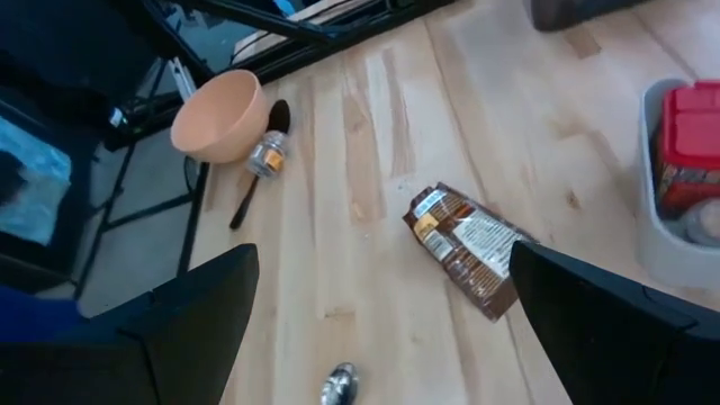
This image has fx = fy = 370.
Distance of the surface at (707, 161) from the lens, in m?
0.219 meters
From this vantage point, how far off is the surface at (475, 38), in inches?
18.9 inches
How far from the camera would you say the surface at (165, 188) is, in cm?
214.7 centimeters
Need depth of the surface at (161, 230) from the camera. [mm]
1953 millimeters
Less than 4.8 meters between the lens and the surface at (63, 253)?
yes
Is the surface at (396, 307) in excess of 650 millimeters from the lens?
no
